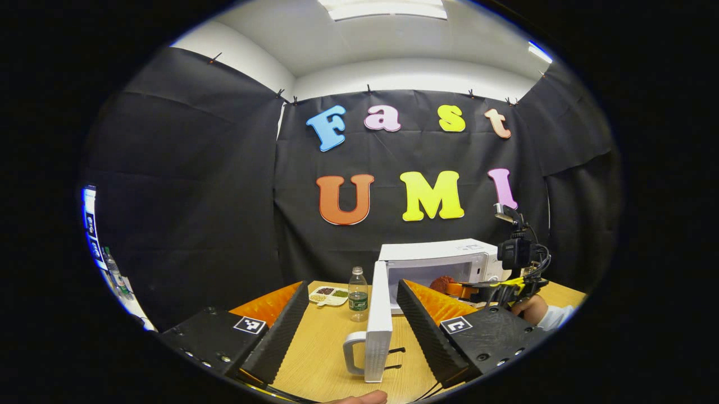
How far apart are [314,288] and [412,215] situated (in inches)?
24.46

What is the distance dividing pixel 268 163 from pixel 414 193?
814 mm

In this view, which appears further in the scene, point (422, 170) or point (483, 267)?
point (422, 170)

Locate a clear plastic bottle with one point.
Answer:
[358,294]

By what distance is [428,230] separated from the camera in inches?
34.01

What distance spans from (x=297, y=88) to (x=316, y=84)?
0.685 ft

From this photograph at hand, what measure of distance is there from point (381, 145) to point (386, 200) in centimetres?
35.6

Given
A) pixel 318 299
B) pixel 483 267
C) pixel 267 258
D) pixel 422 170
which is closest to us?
pixel 483 267

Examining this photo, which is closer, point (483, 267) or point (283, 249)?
point (483, 267)

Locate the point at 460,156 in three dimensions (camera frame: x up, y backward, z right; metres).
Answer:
(0.322, -0.902, 0.618)

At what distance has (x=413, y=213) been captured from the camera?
892mm

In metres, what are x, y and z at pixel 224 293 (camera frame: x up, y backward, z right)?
(-0.455, -0.538, -0.590)

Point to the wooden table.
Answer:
[326,359]

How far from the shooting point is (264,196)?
847mm

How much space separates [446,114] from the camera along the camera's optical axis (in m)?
0.94

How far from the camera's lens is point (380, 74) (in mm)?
1239

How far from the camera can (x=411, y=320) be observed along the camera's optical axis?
0.10 m

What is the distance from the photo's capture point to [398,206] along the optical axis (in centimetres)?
90.5

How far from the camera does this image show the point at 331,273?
0.87 m
